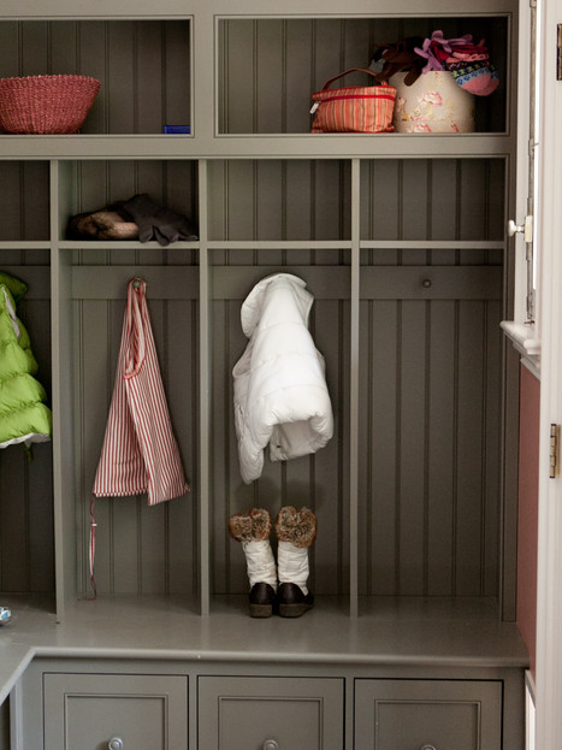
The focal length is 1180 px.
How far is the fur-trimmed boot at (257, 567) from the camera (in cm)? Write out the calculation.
Opposite edges: (246, 511), (271, 615)
Actual size ~ 30.4 cm
Size in the image = sqrt((271 - 246)**2 + (615 - 511)**2) = 107 px
Distance from the camera = focal length * actual size / size in the image = 1180 * 30.4 / 107 = 335.3 cm
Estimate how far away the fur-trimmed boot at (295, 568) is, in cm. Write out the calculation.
Opposite edges: (295, 507), (295, 617)
Actual size ~ 31.3 cm
Size in the image = 617 - 507 = 110 px
Distance from the camera = focal length * actual size / size in the image = 1180 * 31.3 / 110 = 335.8 cm
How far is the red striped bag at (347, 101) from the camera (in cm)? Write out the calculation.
Opposite edges: (311, 99), (395, 99)
Actual size ~ 22.5 cm
Size in the image = 395 - 311 = 84 px
Distance from the camera = focal length * actual size / size in the image = 1180 * 22.5 / 84 = 316.1 cm
